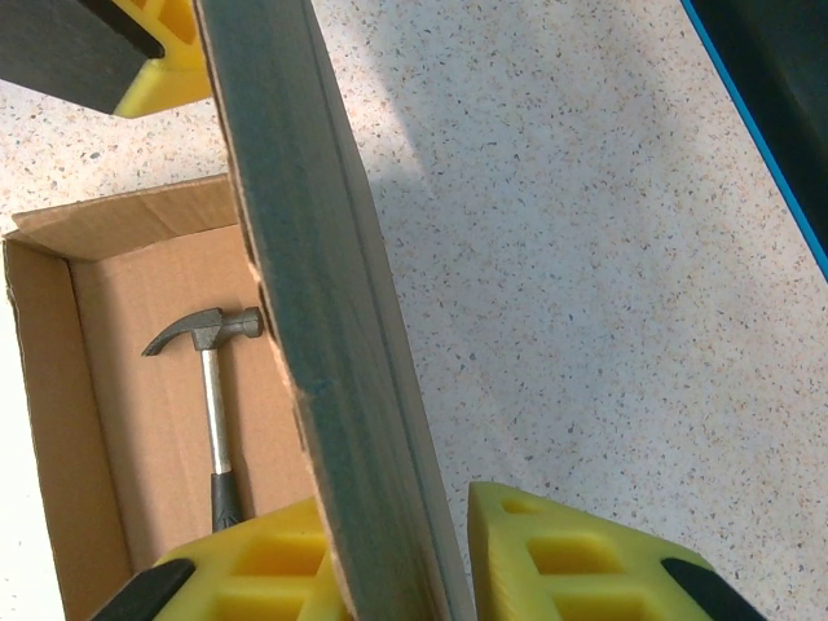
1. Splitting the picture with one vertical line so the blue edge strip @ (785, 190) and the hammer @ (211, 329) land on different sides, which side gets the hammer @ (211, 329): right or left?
left
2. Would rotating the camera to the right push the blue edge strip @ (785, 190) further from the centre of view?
no
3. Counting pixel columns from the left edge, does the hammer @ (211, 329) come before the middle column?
yes
